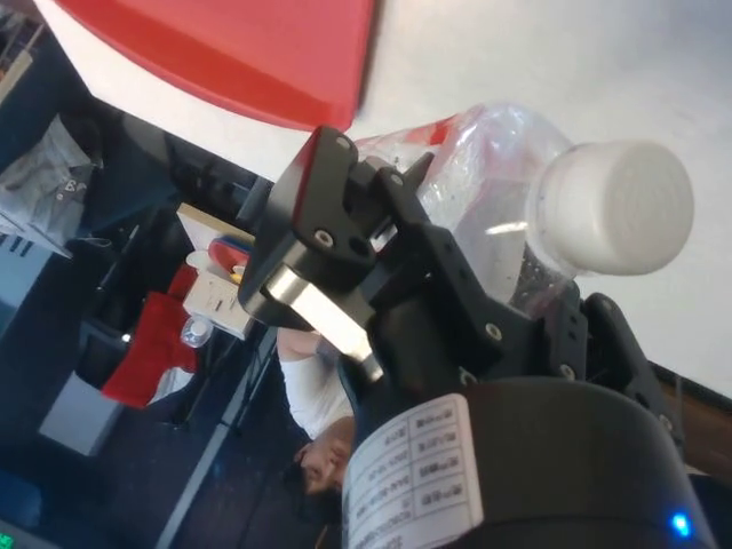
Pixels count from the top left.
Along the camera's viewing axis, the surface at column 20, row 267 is 4.54 meters out.
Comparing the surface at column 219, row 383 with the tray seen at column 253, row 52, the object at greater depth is the surface at column 219, row 383.
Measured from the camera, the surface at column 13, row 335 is 4.58 meters away.
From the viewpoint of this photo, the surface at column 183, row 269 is 2.59 meters away.
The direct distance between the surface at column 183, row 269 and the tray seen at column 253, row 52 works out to 2.19 meters.
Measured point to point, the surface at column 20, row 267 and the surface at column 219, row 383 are 1.48 meters apart.
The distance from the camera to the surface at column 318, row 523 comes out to 1.62 meters.
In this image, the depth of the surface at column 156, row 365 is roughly 2.51 meters.
